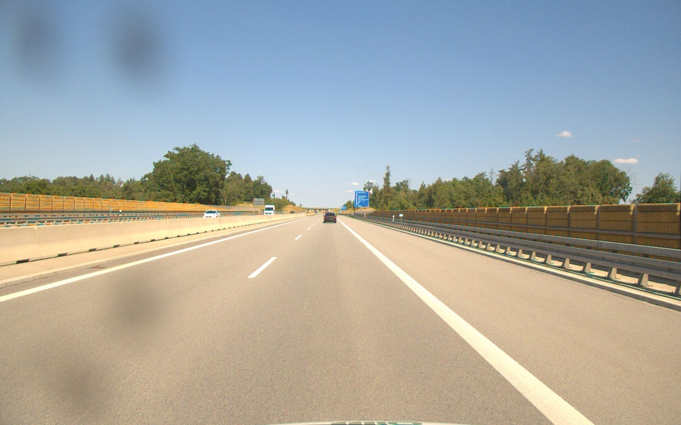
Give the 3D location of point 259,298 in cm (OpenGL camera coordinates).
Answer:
(-153, -151, -1012)

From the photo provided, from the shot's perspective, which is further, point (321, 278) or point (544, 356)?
point (321, 278)

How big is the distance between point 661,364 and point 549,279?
7661mm

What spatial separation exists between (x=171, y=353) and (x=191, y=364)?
0.53 meters

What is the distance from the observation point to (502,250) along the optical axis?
2242 cm

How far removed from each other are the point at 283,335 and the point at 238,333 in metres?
0.60

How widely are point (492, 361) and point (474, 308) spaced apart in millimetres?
3344

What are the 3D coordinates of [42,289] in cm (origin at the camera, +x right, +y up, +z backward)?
(-571, -145, -1078)

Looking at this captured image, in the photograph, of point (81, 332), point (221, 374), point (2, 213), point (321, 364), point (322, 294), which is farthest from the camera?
point (2, 213)

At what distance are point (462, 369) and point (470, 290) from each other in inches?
233

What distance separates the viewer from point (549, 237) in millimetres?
17408

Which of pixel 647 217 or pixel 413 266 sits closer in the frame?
pixel 647 217

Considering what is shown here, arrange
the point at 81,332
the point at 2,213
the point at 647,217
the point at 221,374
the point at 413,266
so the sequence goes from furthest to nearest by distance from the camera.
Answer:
the point at 2,213 > the point at 413,266 > the point at 647,217 > the point at 81,332 > the point at 221,374

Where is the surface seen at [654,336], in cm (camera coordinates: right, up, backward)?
(393, -155, -729)

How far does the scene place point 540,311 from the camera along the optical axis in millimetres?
8970

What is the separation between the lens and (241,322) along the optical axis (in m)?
7.85

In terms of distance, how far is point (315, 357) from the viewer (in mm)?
6129

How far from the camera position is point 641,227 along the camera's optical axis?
47.5 ft

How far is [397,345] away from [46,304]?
5.99 meters

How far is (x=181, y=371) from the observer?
5435 millimetres

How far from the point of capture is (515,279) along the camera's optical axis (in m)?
13.4

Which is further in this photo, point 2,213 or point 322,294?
point 2,213

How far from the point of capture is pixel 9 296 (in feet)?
32.5
